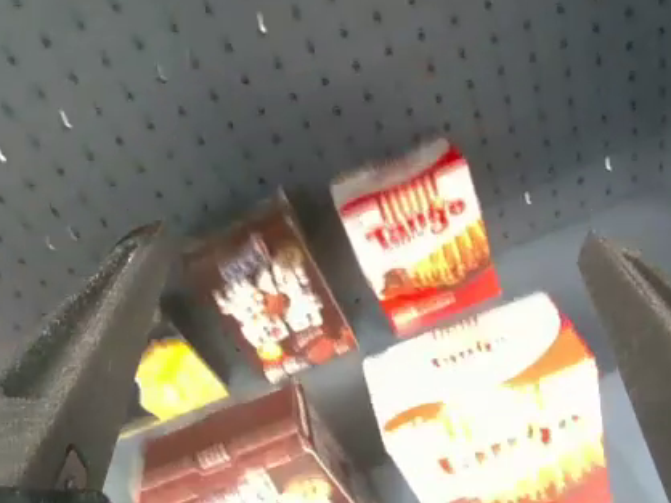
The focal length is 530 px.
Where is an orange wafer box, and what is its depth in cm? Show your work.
Pixel: (488, 421)
Edges: (395, 461), (598, 390)
Size in the image = sqrt((598 - 395)**2 + (461 - 390)**2) = 215 px
Actual size ~ 9.7 cm
Depth = focal length * actual size / size in the image = 530 * 9.7 / 215 = 23.9 cm
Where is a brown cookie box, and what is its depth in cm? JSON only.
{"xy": [243, 484], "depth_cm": 25.2}
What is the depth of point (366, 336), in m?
0.48
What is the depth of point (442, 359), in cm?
25.0
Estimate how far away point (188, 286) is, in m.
0.43
